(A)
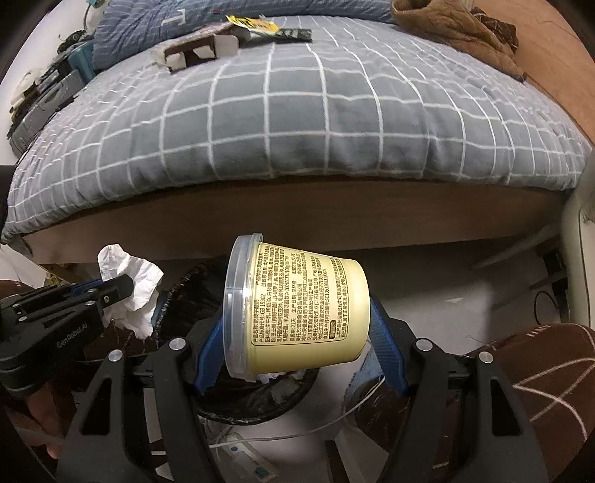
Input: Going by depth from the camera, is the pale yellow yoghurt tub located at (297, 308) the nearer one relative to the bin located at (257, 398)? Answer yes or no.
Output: yes
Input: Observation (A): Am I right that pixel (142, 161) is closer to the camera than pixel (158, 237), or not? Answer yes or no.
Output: yes
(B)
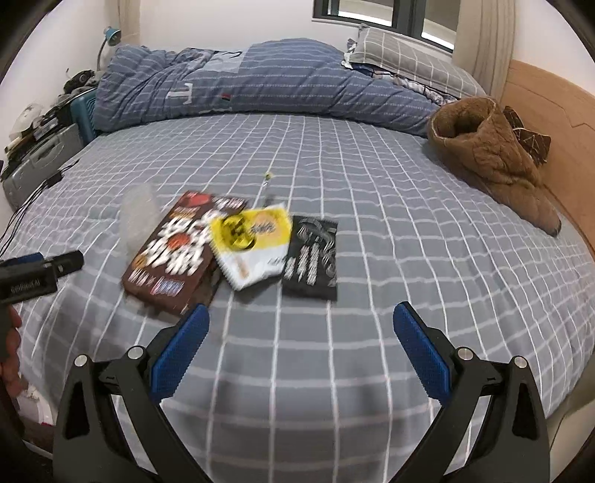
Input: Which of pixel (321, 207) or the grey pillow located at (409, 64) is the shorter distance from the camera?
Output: pixel (321, 207)
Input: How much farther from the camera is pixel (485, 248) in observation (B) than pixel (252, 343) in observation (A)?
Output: 20.8 cm
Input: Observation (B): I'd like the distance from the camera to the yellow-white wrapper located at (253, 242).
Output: about 23.6 cm
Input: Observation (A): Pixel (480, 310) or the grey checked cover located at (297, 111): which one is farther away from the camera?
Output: pixel (480, 310)
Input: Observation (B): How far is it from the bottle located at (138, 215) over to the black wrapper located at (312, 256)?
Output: about 24.8 cm
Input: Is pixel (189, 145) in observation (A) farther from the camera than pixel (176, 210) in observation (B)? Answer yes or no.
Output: no
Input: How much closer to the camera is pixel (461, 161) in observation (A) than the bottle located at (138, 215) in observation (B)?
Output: 8.1 cm
